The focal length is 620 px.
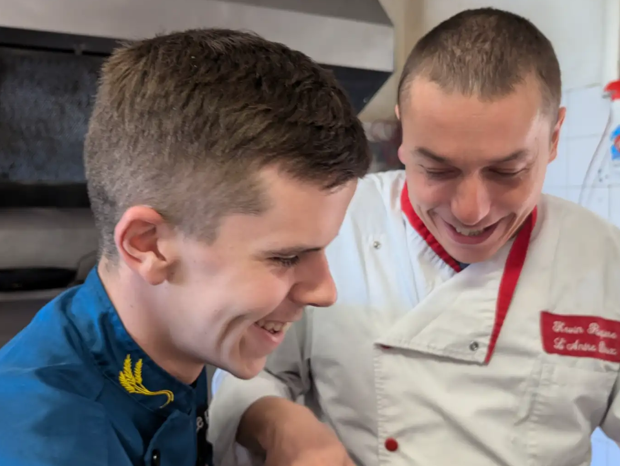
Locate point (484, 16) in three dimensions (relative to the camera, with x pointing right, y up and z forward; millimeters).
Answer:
(223, 278, 813)

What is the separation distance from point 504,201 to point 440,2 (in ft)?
5.34

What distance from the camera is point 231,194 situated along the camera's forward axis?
1.76 feet

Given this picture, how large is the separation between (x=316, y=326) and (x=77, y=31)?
967 mm

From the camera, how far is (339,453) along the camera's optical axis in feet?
2.15

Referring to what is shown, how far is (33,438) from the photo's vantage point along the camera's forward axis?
44cm

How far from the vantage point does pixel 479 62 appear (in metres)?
0.75

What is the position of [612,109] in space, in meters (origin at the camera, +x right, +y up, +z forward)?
(0.74, 0.30, 1.58)

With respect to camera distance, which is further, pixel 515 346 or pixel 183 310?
pixel 515 346

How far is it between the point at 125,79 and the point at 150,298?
0.21m

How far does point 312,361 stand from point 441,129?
0.37 metres

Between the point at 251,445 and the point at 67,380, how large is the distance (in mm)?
303

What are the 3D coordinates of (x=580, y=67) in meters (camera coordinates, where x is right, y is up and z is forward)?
(0.71, 0.44, 1.69)

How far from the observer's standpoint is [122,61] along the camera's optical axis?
0.59 meters

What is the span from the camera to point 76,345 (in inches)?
22.0

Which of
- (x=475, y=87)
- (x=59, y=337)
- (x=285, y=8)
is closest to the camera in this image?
(x=59, y=337)

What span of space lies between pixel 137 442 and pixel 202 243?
195 mm

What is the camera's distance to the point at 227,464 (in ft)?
2.60

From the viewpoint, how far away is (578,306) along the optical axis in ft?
2.71

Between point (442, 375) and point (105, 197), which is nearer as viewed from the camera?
point (105, 197)

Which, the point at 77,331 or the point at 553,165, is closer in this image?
the point at 77,331

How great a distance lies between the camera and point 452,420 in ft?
2.73

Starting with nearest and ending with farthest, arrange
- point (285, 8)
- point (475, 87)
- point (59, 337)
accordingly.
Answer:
point (59, 337)
point (475, 87)
point (285, 8)
